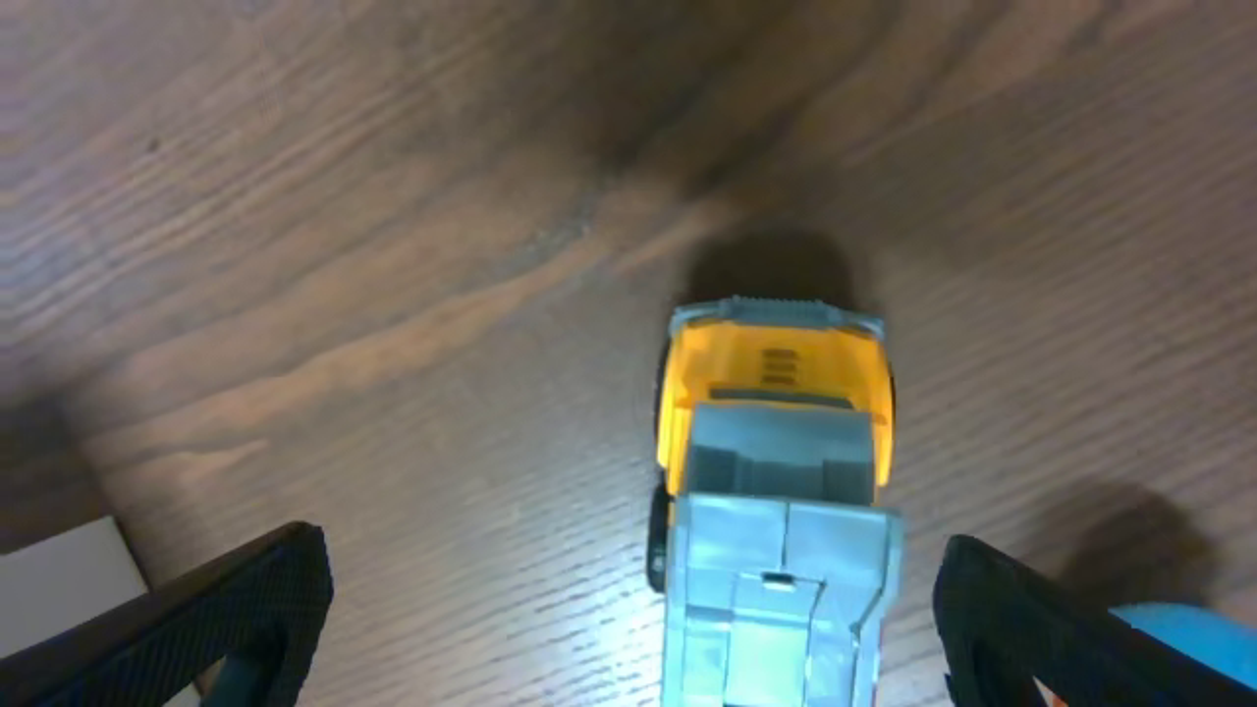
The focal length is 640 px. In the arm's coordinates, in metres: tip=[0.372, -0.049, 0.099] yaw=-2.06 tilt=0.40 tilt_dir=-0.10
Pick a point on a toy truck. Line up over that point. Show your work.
Toy truck: pixel (774, 548)
Spot straight below the gripper: (661, 483)
Error right in the image ≈ 0.025 m
Error up in the image ≈ -0.006 m
Image right, in the arm's axes = (cos(yaw), sin(yaw)) = (cos(-2.06), sin(-2.06)) = (-0.470, -0.883)
Image up, in the arm's axes = (-sin(yaw), cos(yaw)) = (0.883, -0.470)
Move = error right * image right + error up * image up = 0.025 * (-0.470, -0.883) + (-0.006) * (0.883, -0.470) = (-0.017, -0.019) m
Target = tip + move = (0.372, -0.049) + (-0.017, -0.019) = (0.355, -0.068) m
Length of the move = sqrt((-0.017)^2 + (-0.019)^2) = 0.025 m
Lined up before the move (within 0.02 m)? 0.025 >= 0.02, so no
